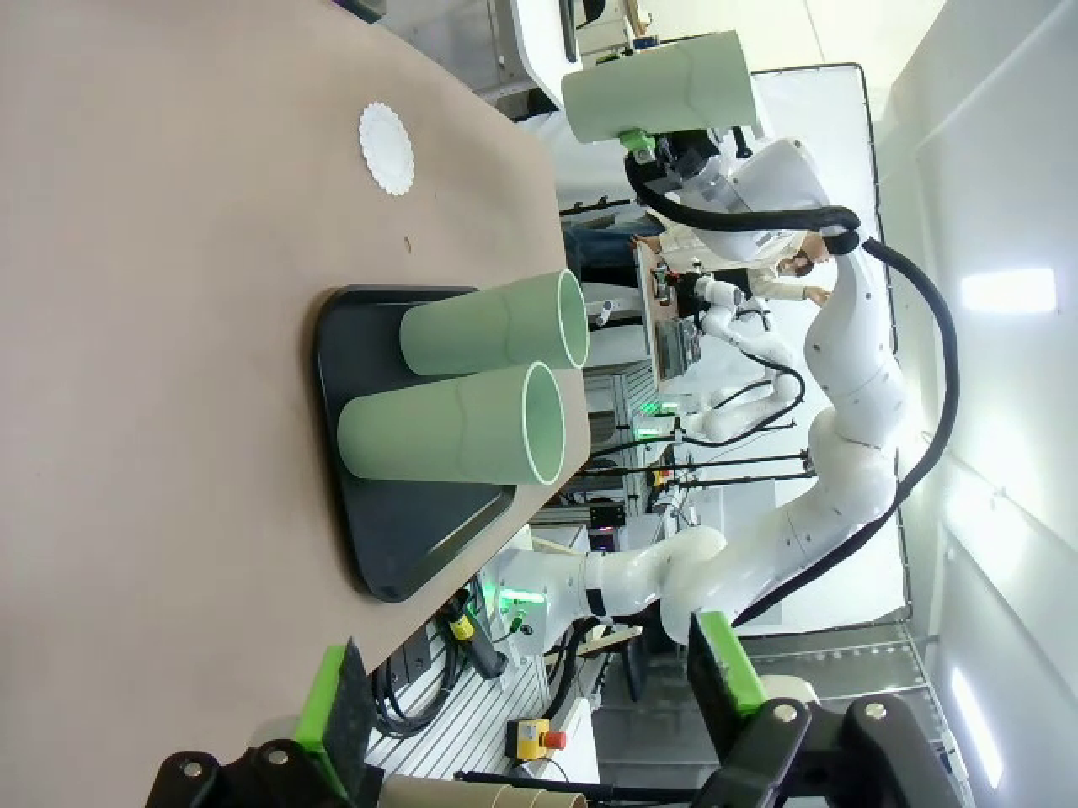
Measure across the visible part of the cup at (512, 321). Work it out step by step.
Actual size ≈ 16.1 cm
Opposite edges: (402, 328), (585, 318)
Size in pixels = √((585 − 402)² + (328 − 318)²) = 183 px
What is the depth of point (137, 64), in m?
0.259
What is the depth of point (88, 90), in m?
0.229
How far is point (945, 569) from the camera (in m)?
3.788
